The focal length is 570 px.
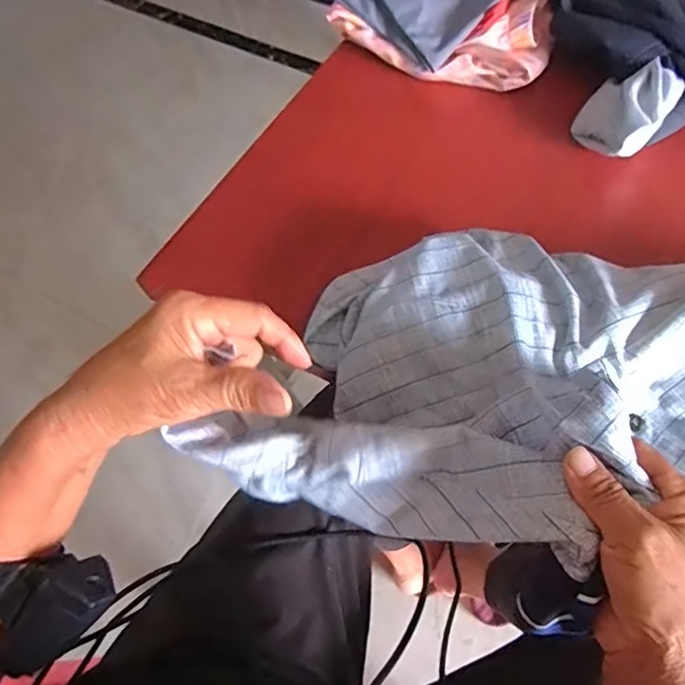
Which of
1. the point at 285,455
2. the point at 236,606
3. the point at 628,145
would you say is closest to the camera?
the point at 285,455

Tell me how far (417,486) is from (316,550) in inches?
6.17

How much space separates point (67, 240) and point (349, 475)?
1.26 m

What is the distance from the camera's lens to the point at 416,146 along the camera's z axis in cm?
54.3

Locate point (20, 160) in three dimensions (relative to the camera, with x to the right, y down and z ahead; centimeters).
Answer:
(-77.9, -43.9, 157.2)

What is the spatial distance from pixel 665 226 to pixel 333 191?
0.29 metres

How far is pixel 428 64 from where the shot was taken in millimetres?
563

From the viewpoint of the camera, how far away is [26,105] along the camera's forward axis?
1812 mm

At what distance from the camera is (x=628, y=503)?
249mm

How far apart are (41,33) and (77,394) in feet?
6.46

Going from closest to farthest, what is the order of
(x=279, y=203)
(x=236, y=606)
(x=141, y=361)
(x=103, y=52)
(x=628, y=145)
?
(x=141, y=361) < (x=236, y=606) < (x=628, y=145) < (x=279, y=203) < (x=103, y=52)

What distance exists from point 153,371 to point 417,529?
0.564ft

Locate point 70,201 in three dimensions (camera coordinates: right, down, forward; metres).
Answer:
(-0.607, -0.312, 1.428)

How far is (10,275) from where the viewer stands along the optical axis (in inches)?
51.45

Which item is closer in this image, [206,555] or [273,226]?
[206,555]

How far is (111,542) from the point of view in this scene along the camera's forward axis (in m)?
0.93

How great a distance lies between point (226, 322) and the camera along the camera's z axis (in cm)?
30.6

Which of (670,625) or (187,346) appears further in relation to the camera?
(187,346)

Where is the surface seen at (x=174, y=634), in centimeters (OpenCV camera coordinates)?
(-12.2, 21.5, 42.0)

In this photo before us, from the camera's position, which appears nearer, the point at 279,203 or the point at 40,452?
the point at 40,452

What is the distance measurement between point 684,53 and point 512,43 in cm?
15.3

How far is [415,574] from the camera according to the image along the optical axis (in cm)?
80.4

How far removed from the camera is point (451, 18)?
22.23 inches
